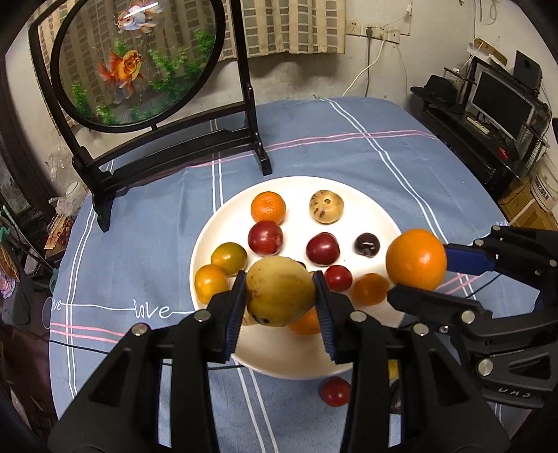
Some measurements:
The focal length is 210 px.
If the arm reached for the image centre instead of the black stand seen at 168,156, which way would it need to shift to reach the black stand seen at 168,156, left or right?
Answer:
left
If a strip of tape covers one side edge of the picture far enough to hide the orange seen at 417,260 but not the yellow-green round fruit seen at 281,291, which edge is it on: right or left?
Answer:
right
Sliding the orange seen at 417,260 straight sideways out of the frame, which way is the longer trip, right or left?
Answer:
left
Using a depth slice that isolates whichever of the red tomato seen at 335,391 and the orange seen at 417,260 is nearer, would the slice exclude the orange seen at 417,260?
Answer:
no
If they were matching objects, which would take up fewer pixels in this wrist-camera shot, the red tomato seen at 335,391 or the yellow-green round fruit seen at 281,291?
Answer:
the red tomato
